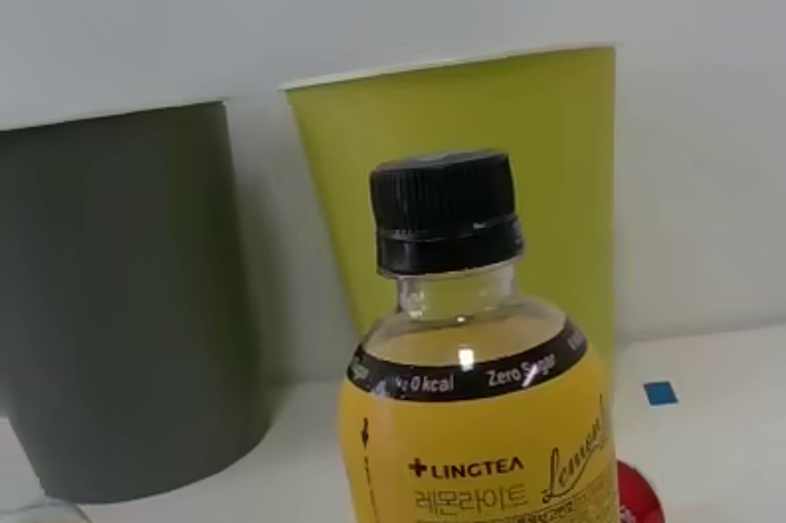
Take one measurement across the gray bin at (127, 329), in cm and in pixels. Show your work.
True size ≈ 22.6 cm
Opposite edges: (94, 119), (146, 494)
Apparent size = √((146 − 94)² + (494 − 119)²) = 379 px
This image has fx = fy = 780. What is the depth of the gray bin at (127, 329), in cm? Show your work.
Depth = focal length × true size / apparent size = 780 × 22.6 / 379 = 46.5 cm
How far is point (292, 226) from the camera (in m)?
0.585
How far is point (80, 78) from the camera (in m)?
0.540
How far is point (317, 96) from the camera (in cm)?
41.4
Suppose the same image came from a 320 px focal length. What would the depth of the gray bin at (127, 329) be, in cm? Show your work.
Depth = focal length × true size / apparent size = 320 × 22.6 / 379 = 19.1 cm
